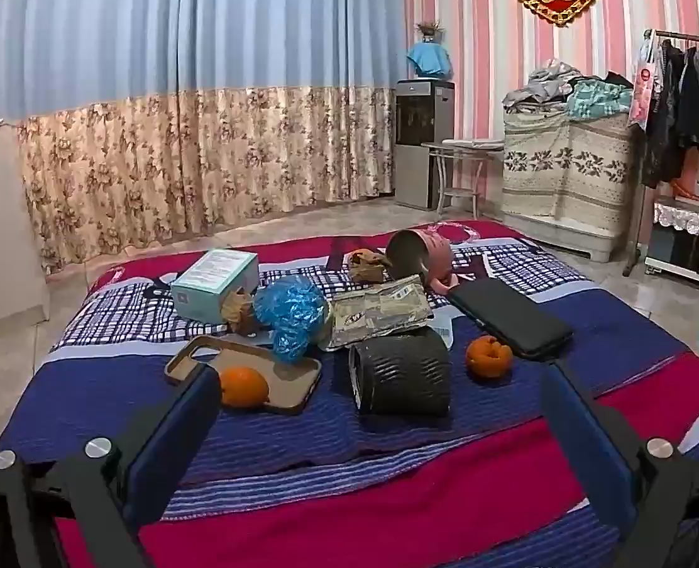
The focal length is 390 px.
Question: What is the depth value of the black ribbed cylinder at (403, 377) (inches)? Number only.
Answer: 11.2

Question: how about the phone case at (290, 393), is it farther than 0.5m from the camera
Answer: No.

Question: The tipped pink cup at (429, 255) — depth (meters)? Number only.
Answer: 0.476

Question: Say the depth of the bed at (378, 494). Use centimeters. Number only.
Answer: 23.4

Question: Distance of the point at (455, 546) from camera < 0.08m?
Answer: No.

